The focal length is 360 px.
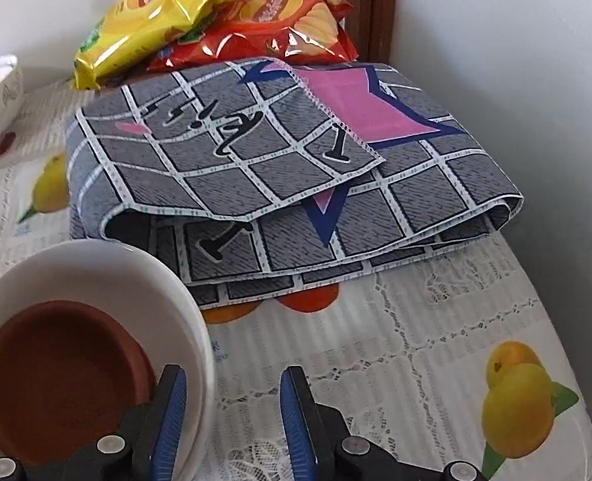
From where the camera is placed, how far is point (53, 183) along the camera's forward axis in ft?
0.773

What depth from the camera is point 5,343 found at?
105 mm

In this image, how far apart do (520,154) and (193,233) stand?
1.095 feet

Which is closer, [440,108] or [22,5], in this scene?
[440,108]

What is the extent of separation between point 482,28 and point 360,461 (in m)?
0.410

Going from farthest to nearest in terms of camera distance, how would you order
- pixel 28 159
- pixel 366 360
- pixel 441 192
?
pixel 28 159 > pixel 441 192 > pixel 366 360

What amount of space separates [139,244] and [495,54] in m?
0.378

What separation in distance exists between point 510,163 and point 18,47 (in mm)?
595

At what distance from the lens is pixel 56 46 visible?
1.132 feet

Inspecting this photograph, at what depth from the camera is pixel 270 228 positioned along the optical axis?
0.193 metres

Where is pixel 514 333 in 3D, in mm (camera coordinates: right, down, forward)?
(132, 49, 183)

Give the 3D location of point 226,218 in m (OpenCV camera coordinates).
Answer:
(-0.032, -0.010, 0.165)

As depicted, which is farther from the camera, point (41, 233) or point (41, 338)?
point (41, 233)

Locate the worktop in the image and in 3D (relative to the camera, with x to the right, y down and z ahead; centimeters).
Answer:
[432,343], at (7.4, 5.2, 17.9)

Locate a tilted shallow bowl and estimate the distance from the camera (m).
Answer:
(131, 284), 0.133 m

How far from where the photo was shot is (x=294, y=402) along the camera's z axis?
9.3 centimetres

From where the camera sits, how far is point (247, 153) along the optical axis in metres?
0.214

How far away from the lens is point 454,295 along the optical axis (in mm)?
197

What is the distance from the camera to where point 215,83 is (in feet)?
0.768
